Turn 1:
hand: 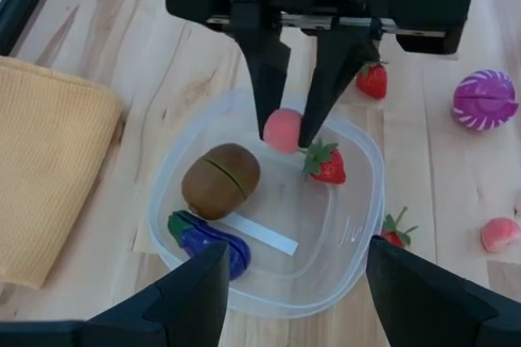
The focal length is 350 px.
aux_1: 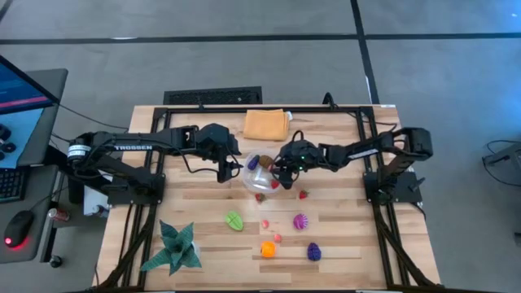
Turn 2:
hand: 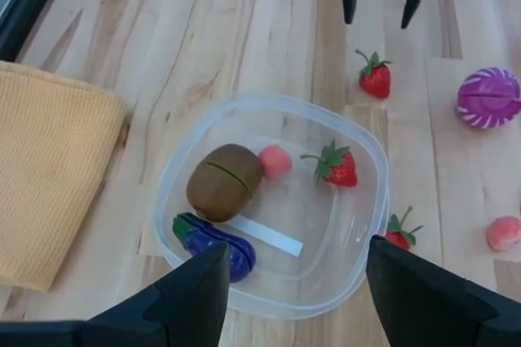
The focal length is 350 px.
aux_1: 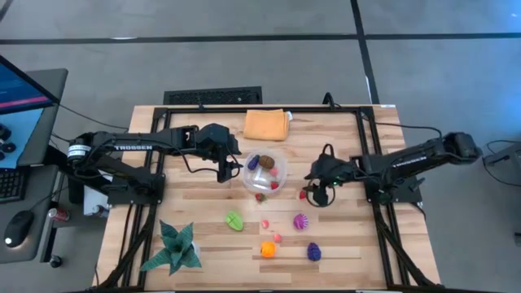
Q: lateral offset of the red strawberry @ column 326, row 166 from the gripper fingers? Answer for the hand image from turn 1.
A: Just about 41mm to the right.
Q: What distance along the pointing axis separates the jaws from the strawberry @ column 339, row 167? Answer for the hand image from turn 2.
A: 183mm in the pointing direction.
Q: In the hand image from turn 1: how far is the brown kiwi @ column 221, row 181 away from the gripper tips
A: About 158mm straight-line.
